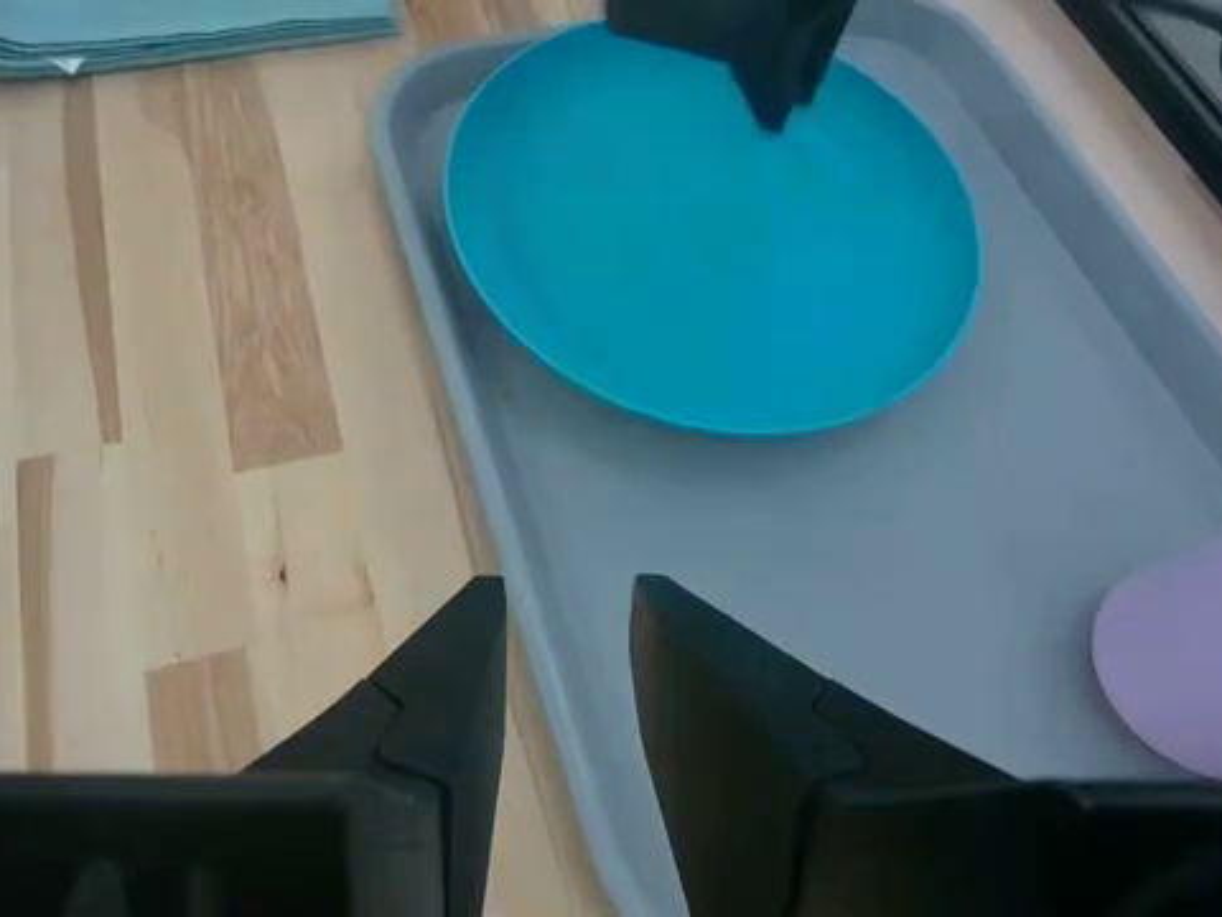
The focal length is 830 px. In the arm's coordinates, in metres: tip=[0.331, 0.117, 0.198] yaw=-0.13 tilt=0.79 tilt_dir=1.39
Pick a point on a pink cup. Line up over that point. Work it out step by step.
Pink cup: at (1195, 645)
Spot straight below the gripper: (488, 760)
Error right in the picture ≈ 0.239 m
Error up in the picture ≈ 0.033 m
Picture right, in the arm's axes = (cos(yaw), sin(yaw)) = (cos(-0.13), sin(-0.13)) = (0.992, -0.130)
Picture up, in the arm's axes = (-sin(yaw), cos(yaw)) = (0.130, 0.992)
Move = error right × picture right + error up × picture up = 0.239 × (0.992, -0.130) + 0.033 × (0.130, 0.992) = (0.241, 0.002) m
Target = tip + move = (0.331, 0.117) + (0.241, 0.002) = (0.572, 0.119) m
Distance to move = √(0.241² + 0.002²) = 0.241 m
Already lined up (within 0.02 m)? 0.241 ≥ 0.02, so no
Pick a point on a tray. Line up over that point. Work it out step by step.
Tray: at (912, 543)
Spot straight below the gripper: (488, 760)
Error right in the picture ≈ 0.180 m
Error up in the picture ≈ 0.088 m
Picture right, in the arm's axes = (cos(yaw), sin(yaw)) = (cos(-0.13), sin(-0.13)) = (0.992, -0.130)
Picture up, in the arm's axes = (-sin(yaw), cos(yaw)) = (0.130, 0.992)
Move = error right × picture right + error up × picture up = 0.180 × (0.992, -0.130) + 0.088 × (0.130, 0.992) = (0.190, 0.064) m
Target = tip + move = (0.331, 0.117) + (0.190, 0.064) = (0.521, 0.181) m
Distance to move = √(0.190² + 0.064²) = 0.200 m
Already lined up (within 0.02 m)? 0.200 ≥ 0.02, so no
